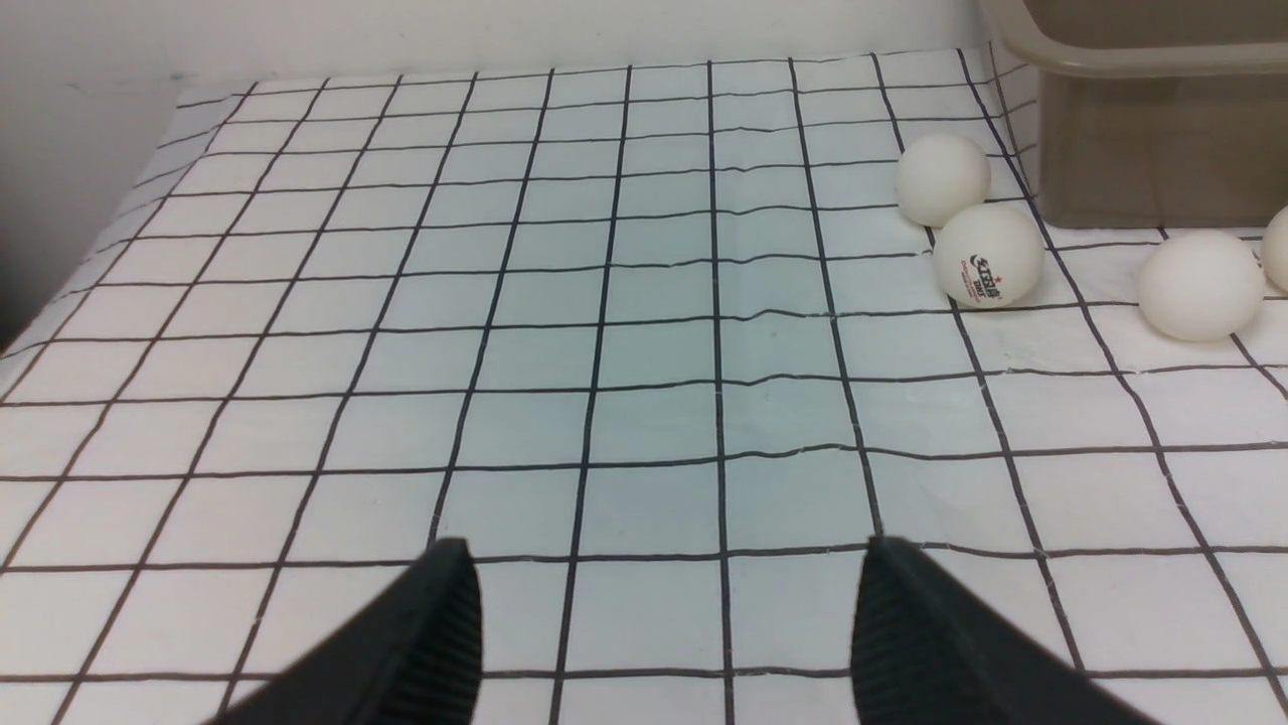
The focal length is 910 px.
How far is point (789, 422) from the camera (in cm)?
30.6
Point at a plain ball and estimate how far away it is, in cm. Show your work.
Pixel: (1200, 285)
Endpoints: (1195, 232), (1206, 340)
Size in the image = √((1206 − 1195)² + (340 − 232)²) = 109 px
Real size ≈ 3.7 cm
Depth = focal length × real size / size in the image = 910 × 3.7 / 109 = 30.9 cm
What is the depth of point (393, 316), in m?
0.361
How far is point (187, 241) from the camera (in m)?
0.410
